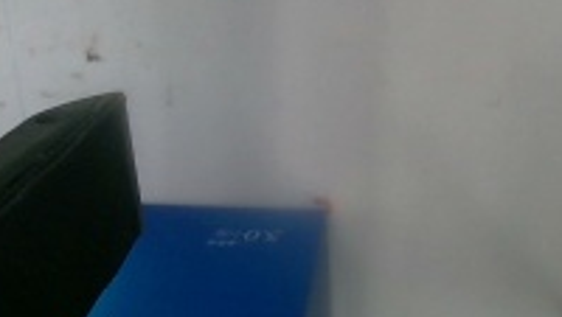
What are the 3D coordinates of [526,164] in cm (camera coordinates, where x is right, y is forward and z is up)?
(12.3, 29.4, -0.3)

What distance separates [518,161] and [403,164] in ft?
0.190

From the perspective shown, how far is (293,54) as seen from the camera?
292 mm

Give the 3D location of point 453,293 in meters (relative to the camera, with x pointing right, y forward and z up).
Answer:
(0.094, 0.330, -0.073)

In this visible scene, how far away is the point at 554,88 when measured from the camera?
27.6 centimetres

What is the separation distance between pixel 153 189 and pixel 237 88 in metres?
0.074

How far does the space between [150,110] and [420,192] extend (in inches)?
5.59

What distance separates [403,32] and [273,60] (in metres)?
0.064

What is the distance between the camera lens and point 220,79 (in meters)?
0.304

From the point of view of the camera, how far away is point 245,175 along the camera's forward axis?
323 millimetres

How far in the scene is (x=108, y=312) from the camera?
26.0 centimetres

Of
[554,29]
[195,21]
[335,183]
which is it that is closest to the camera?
[554,29]

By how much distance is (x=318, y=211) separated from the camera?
32.2cm

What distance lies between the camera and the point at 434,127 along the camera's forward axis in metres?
0.295

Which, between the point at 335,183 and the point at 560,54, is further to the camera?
the point at 335,183

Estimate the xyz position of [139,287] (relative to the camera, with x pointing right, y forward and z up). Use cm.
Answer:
(-5.7, 27.3, -5.3)

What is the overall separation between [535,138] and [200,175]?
171 millimetres

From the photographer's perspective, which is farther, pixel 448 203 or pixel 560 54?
pixel 448 203

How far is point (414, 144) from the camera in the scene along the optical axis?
0.300m

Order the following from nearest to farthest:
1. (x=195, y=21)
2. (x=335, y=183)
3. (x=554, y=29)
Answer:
1. (x=554, y=29)
2. (x=195, y=21)
3. (x=335, y=183)

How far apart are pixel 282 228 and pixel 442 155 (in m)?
0.087

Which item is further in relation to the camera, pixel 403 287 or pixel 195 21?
pixel 403 287

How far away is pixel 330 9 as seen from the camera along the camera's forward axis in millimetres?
281
